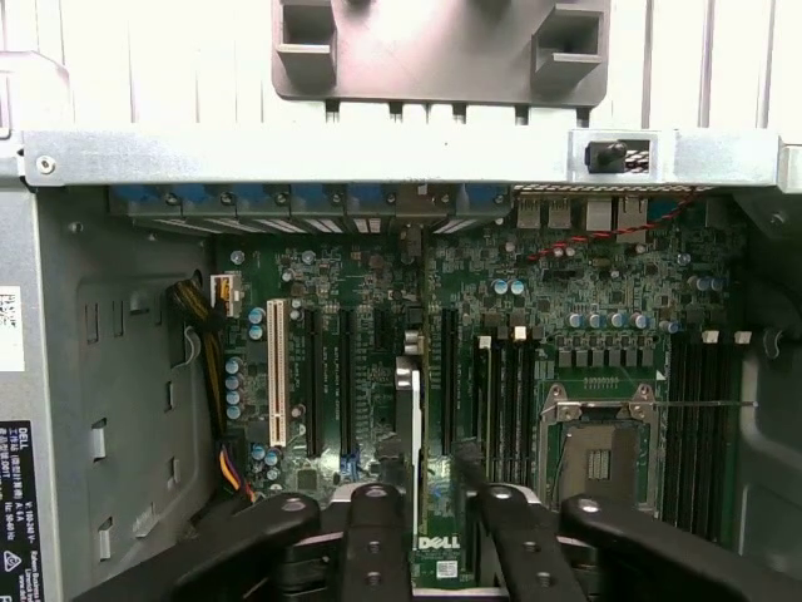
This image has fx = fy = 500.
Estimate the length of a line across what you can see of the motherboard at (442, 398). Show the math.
True span: about 31.6 cm
Opposite edges: (229, 426), (735, 361)
Apparent span = sqrt((735 - 229)^2 + (426 - 361)^2) = 510 px
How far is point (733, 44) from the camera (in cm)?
31.3
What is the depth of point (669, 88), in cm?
31.3
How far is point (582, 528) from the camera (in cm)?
9.5
